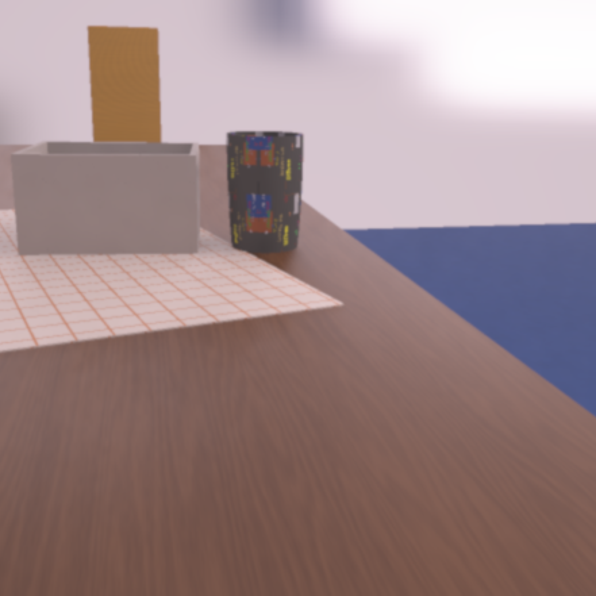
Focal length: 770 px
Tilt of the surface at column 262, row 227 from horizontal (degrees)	86 degrees
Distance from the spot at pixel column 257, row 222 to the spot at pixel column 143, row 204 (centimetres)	9.8 centimetres
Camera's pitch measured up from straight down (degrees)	74 degrees
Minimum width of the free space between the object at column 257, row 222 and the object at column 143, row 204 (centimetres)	2.6 centimetres
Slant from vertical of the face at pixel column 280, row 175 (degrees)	1 degree
